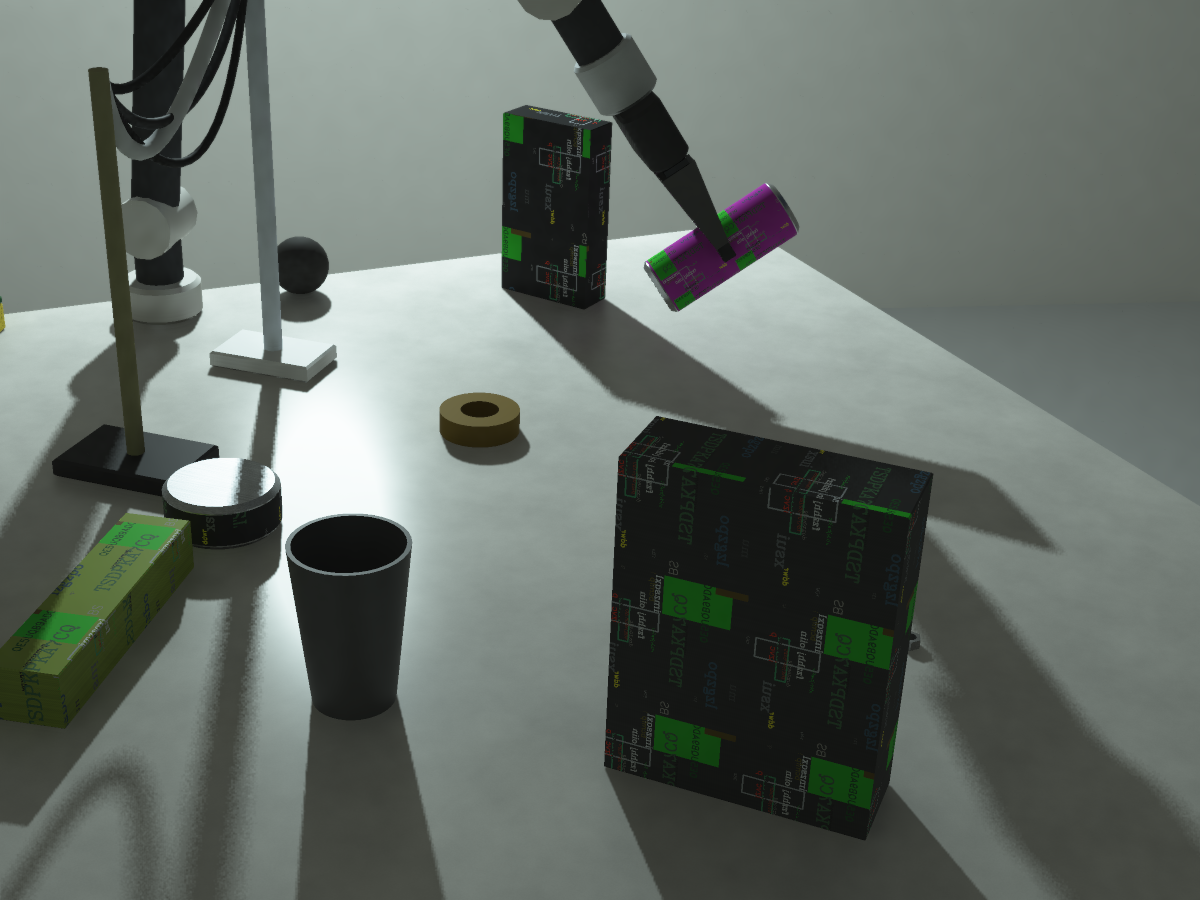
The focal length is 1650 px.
Prompt: For this image, determine the depth of the can at pixel (225, 501). I need it in meters. Tell me briefly.
Response: 1.18 m from the camera.

Prompt: which of pixel (903, 638) and pixel (962, 260) does the camera see from farther away
Tell me briefly.
Response: Looks like pixel (962, 260).

Prompt: Next: the box at pixel (92, 619) or pixel (909, 40), which is closer to the camera? Tell me briefly.
Response: the box at pixel (92, 619)

Prompt: Estimate, in the real 3D scene, the distance from pixel (856, 593) to the box at pixel (92, 619). I need it in meters. Tell me briefly.
Response: 0.48 m

Prompt: Find the distance between pixel (959, 55) and the camera. I need it in meters. Tell me briefly.
Response: 3.98 m.

